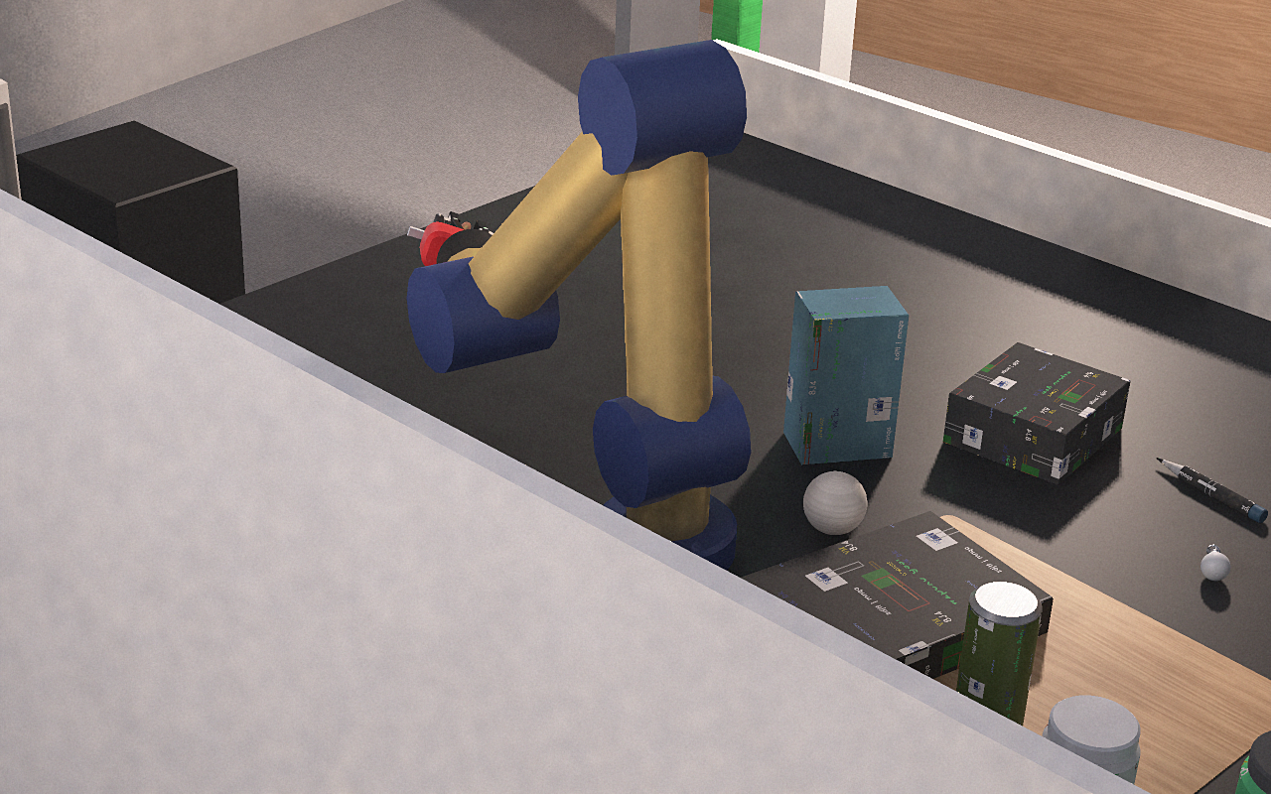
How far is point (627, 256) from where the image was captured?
1613 mm

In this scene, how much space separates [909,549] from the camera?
5.574ft

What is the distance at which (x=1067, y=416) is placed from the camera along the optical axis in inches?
73.81

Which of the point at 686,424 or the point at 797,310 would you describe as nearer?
the point at 686,424

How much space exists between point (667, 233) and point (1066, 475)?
52.4 centimetres

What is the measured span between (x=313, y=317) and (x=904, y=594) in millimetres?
777

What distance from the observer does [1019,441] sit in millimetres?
1878

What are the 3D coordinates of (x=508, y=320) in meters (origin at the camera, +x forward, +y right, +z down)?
(1.685, -0.107, -0.065)

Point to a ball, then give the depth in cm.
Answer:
(835, 503), 174.6 cm

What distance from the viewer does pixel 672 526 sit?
1691mm

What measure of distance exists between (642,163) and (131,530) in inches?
19.13

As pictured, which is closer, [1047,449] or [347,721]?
[347,721]

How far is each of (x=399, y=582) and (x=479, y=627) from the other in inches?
2.96

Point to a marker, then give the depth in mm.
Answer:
[1217, 491], 1851 mm

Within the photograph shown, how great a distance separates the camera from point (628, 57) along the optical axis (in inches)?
60.95

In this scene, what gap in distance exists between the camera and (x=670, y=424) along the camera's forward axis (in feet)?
5.39

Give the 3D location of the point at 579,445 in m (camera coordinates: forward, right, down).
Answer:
(1.903, -0.053, 0.046)

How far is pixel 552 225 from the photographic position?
162.2 cm

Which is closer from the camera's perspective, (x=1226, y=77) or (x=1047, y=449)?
(x=1047, y=449)
